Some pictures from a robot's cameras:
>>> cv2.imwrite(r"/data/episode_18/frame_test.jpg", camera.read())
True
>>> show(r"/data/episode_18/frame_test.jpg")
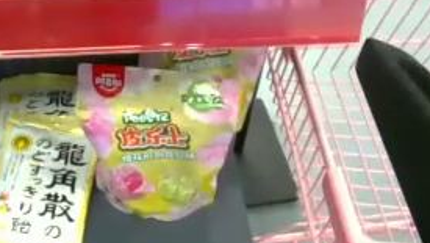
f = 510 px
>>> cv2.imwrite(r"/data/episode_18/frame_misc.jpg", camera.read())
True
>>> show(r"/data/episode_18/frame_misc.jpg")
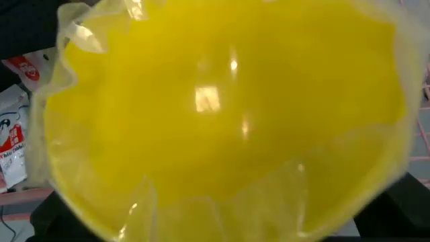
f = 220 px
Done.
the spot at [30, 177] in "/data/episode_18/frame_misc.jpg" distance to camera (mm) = 526
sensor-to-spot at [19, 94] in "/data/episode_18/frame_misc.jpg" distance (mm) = 551
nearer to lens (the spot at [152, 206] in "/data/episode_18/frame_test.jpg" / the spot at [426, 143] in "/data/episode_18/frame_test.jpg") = spot at [426, 143] in "/data/episode_18/frame_test.jpg"
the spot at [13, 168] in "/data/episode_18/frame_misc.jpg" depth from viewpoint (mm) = 538
